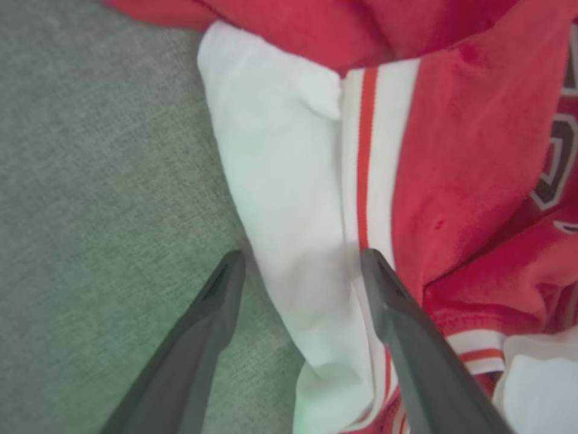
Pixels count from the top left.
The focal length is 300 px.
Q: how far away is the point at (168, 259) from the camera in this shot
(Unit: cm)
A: 10.3 cm
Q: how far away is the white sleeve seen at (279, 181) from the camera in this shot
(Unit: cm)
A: 9.7 cm
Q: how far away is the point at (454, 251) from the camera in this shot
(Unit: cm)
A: 10.7 cm
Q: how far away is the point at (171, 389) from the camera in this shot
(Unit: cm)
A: 6.1 cm
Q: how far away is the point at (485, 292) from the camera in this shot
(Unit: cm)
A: 10.3 cm
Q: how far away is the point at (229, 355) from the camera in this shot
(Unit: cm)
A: 11.2 cm
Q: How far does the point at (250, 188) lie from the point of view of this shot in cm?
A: 9.7 cm
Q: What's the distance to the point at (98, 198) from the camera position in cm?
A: 9.7 cm
